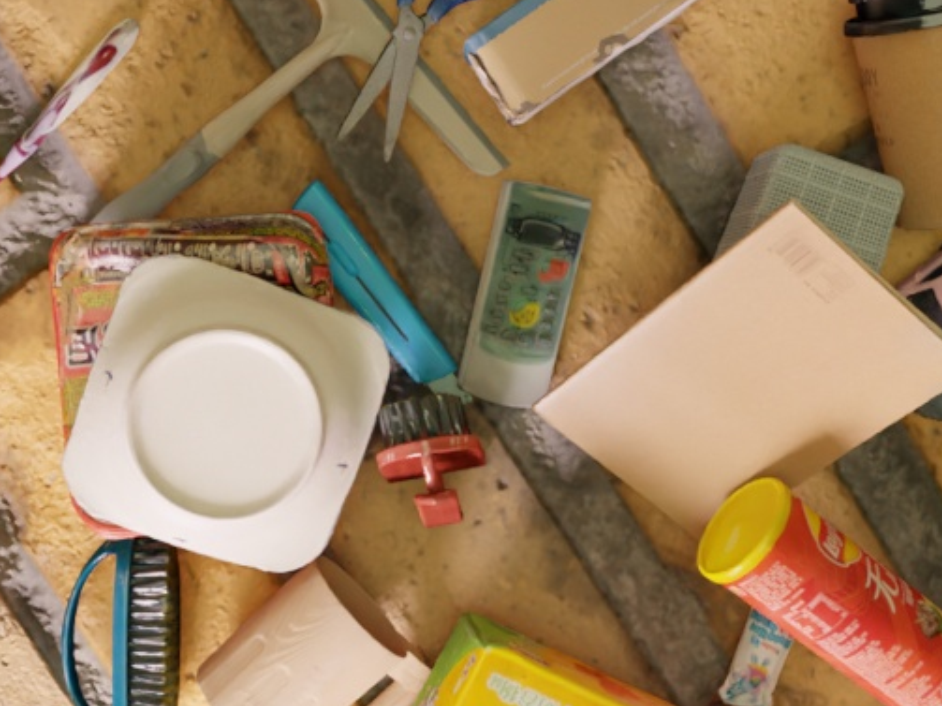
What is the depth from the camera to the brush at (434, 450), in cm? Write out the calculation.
Edges: (430, 387), (430, 526)
Actual size parallel to the image plane ≈ 8.2 cm
Size in pixels = 526 - 387 = 139 px
Focal length ≈ 1720 px
Distance = focal length × actual size / size in pixels = 1720 × 8.2 / 139 = 101.5 cm
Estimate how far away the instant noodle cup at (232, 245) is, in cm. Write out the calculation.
Edges: (50, 300), (334, 300)
Actual size parallel to the image plane ≈ 17.0 cm
Size in pixels = 334 - 50 = 284 px
Distance = focal length × actual size / size in pixels = 1720 × 17.0 / 284 = 103.0 cm
